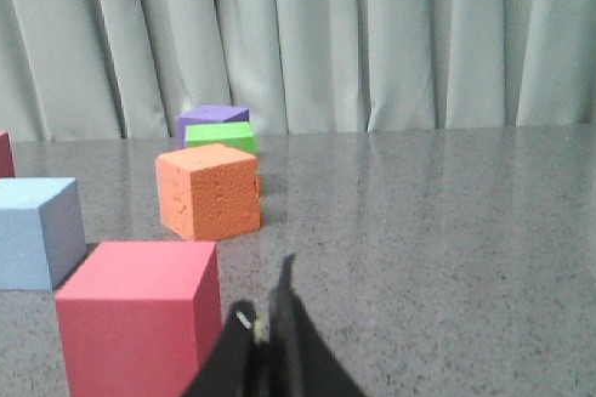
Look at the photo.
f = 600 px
**Question:** If the orange foam cube at pixel 209,182 and the red foam cube at pixel 140,313 were lined up directly in front of the lens without changing how far each is from it, which would stay fully visible, the orange foam cube at pixel 209,182 or the red foam cube at pixel 140,313?
**Answer:** the red foam cube

**Question:** To bring the camera into contact with one of the red foam cube at pixel 140,313 or the orange foam cube at pixel 209,182, which needs more travel?
**Answer:** the orange foam cube

**Question:** Suppose the image is mirrored so that its left and right trade places. Is the red foam cube at pixel 140,313 then on the right or left side?
**Answer:** right

**Question:** If this photo were flipped top to bottom, which half would the red foam cube at pixel 140,313 appear in, left or right?
**Answer:** left

